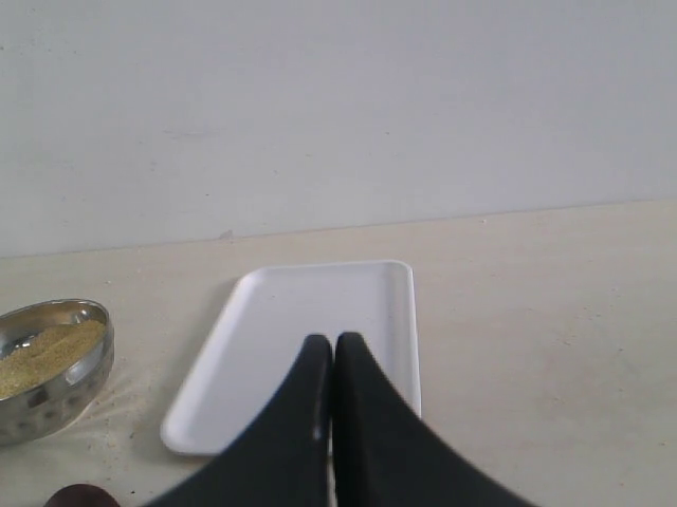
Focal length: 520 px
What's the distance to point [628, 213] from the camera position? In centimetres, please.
64.3cm
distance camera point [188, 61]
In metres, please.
0.614m
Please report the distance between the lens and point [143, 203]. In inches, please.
27.9in
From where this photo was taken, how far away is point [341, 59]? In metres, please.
0.604m
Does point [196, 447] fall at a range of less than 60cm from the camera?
yes
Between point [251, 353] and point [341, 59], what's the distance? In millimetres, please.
345mm
